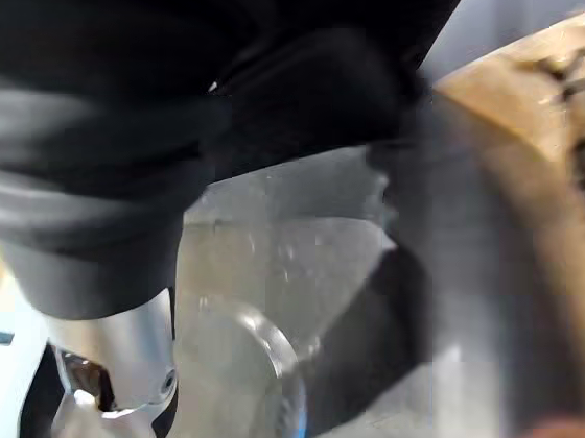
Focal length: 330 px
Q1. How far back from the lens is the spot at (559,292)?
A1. 9.5 cm

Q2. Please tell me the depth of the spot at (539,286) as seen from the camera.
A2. 9.9 cm

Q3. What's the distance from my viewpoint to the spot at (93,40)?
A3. 4.2 cm

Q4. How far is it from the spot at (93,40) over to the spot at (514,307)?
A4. 12.0 cm

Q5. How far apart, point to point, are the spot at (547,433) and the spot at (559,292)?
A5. 3.8 cm

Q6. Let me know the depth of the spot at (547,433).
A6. 8.9 cm

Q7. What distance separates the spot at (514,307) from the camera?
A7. 10.1 cm

